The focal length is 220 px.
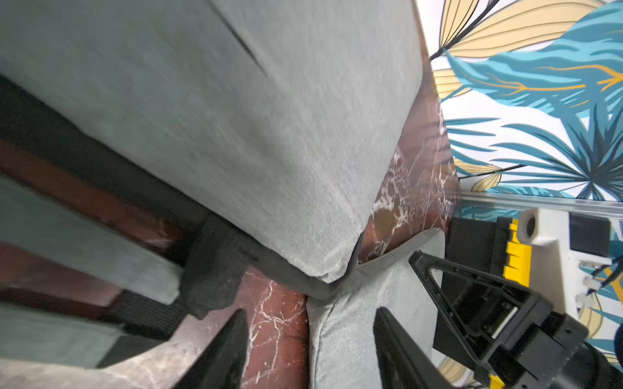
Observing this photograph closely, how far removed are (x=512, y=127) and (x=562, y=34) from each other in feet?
0.66

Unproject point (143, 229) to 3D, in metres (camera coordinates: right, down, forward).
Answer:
(-0.087, 0.017, 0.114)

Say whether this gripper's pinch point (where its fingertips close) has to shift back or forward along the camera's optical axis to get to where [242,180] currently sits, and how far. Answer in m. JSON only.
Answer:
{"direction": "forward", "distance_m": 0.018}

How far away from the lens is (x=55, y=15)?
6.7 centimetres

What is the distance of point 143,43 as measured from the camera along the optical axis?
0.256 ft

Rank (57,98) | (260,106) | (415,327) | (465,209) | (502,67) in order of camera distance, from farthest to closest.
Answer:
(465,209) > (502,67) > (415,327) > (260,106) > (57,98)

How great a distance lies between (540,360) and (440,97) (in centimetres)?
48.8

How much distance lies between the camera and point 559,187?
1.945 ft

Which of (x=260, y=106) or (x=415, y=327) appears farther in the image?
(x=415, y=327)

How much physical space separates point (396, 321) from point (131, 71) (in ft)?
0.42

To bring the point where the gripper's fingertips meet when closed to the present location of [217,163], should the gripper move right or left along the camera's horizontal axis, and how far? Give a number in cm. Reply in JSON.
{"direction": "left", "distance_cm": 4.4}

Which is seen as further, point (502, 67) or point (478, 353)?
point (502, 67)

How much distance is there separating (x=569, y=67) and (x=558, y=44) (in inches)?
2.06

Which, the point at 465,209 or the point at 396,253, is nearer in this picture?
the point at 396,253

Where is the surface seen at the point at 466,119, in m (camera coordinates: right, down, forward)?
(0.372, -0.168, 0.521)

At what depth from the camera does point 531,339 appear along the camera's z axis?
155 millimetres

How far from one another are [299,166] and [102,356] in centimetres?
13.4

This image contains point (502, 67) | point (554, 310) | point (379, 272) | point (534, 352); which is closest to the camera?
point (534, 352)

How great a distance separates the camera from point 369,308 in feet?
0.73

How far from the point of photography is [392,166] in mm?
323

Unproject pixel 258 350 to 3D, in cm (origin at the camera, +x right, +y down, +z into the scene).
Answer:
(-4.2, 11.8, 17.5)

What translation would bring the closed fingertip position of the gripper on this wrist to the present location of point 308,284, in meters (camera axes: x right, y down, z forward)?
(-0.002, 0.010, 0.060)

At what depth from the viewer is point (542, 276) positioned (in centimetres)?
19.1

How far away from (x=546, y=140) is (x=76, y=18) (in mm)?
741

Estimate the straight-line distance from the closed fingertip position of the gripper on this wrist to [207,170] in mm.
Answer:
77

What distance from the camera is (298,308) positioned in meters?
0.20

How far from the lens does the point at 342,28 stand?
0.15 metres
